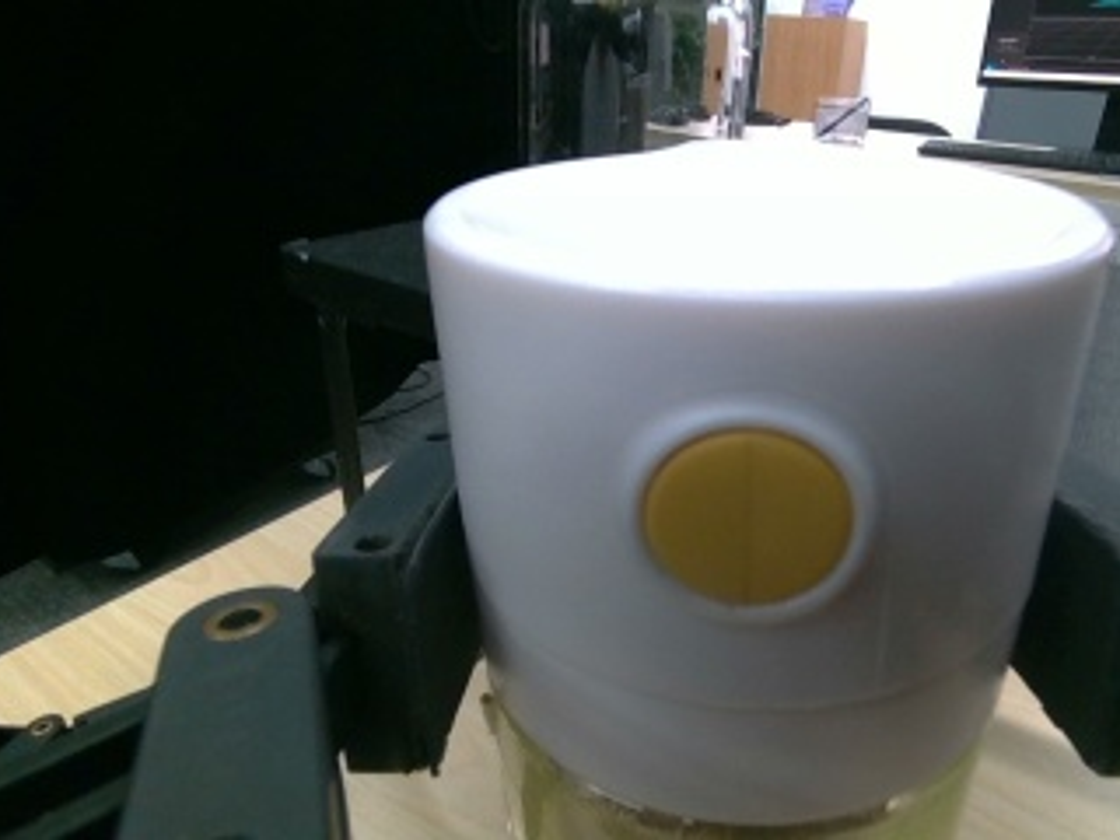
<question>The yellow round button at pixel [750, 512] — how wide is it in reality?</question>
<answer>approx. 1.5 cm</answer>
